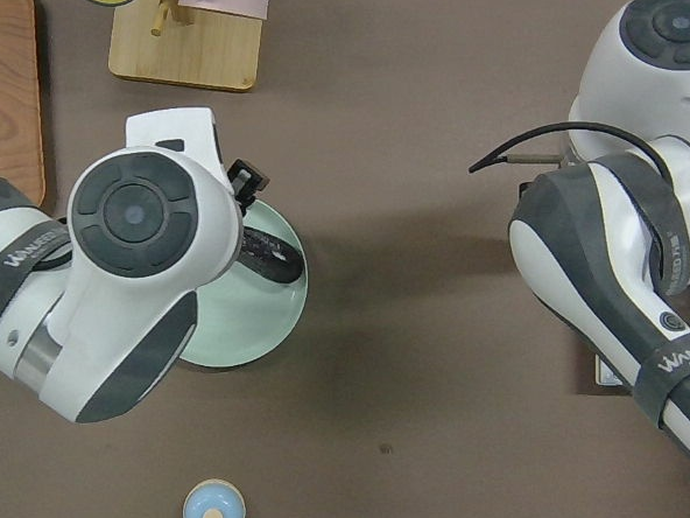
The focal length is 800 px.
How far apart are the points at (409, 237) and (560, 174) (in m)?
0.341
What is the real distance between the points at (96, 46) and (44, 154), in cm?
13.5
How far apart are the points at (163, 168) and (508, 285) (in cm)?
53.2
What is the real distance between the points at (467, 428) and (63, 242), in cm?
52.9
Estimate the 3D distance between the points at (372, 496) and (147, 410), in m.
0.253
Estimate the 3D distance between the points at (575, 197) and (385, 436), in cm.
41.1
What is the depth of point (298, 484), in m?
0.834
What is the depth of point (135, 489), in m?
0.837
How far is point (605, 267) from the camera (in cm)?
47.9
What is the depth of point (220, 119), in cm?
86.9
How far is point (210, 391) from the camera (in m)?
0.839
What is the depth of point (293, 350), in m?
0.844
